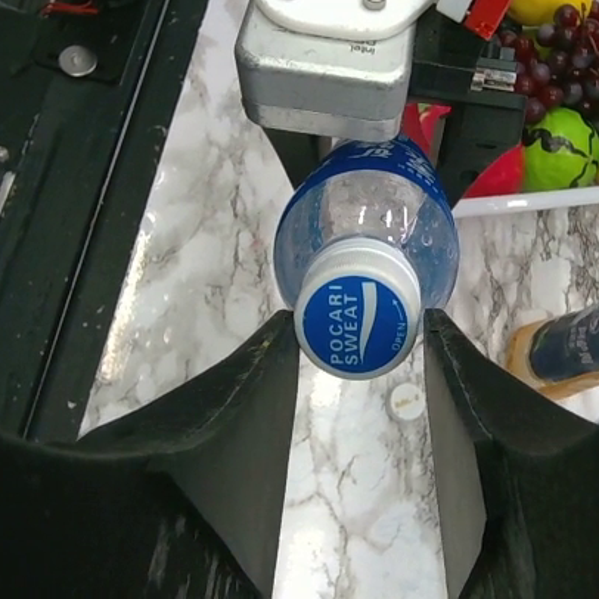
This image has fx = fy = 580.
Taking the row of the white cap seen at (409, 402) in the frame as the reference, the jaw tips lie above it.
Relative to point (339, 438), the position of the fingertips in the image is higher.
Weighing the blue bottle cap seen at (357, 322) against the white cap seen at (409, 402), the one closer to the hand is the blue bottle cap.
